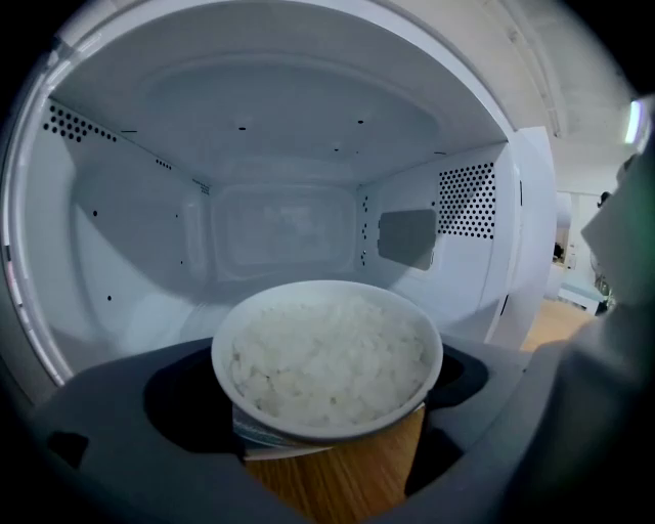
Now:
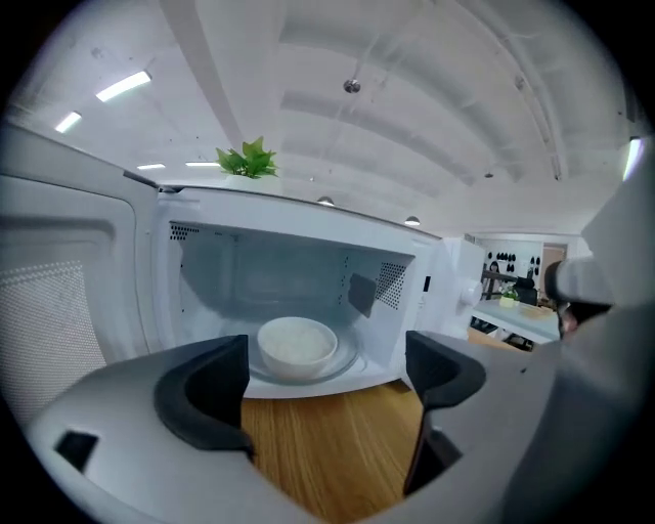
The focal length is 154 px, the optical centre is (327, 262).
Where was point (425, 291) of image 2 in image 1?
[521, 204]
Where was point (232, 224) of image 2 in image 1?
moved
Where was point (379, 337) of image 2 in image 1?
[457, 295]
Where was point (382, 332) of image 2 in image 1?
[462, 285]
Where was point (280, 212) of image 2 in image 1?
out of view
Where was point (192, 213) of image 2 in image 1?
moved
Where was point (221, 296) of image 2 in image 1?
[193, 276]
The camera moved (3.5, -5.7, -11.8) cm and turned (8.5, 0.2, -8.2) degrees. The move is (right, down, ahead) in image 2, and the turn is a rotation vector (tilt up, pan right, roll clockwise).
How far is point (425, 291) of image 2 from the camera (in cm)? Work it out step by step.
Same point in image 1: (521, 204)
Lens distortion: too large to triangulate
Estimated depth ≈ 19.9 cm
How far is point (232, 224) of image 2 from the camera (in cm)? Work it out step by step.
Same point in image 1: it moved, so can't triangulate
Estimated depth ≈ 12.3 cm
